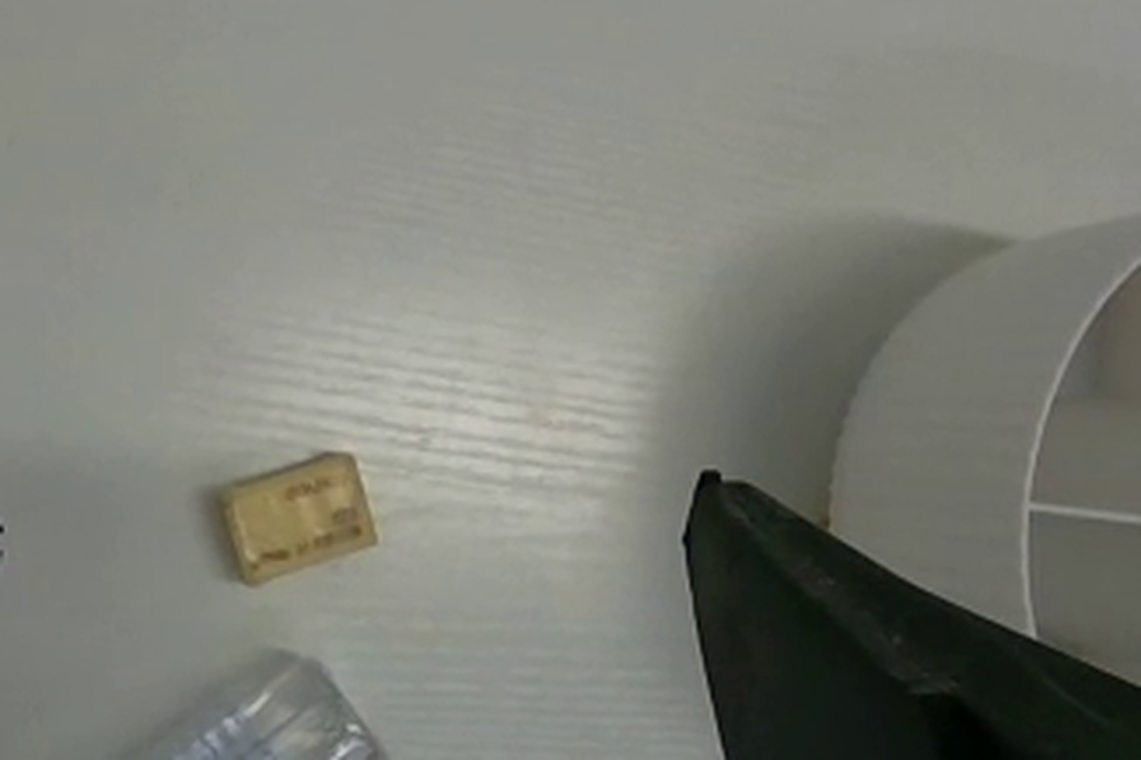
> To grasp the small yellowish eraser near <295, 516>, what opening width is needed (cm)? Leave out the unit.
3
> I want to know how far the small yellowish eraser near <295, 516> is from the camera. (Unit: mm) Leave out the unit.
315
